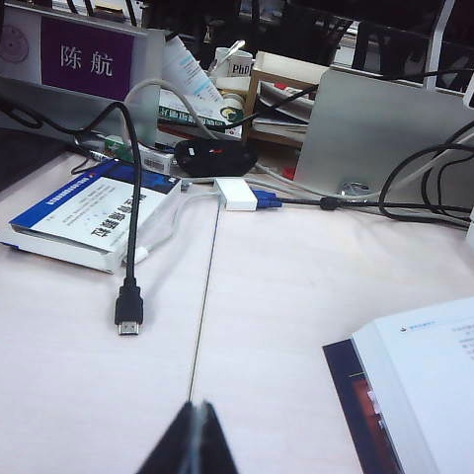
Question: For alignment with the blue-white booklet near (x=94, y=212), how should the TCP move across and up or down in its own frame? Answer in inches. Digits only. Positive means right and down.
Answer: -5.3, 4.2

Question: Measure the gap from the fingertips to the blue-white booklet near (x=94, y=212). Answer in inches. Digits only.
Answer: 14.2

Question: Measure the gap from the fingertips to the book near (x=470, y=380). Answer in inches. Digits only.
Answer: 10.0

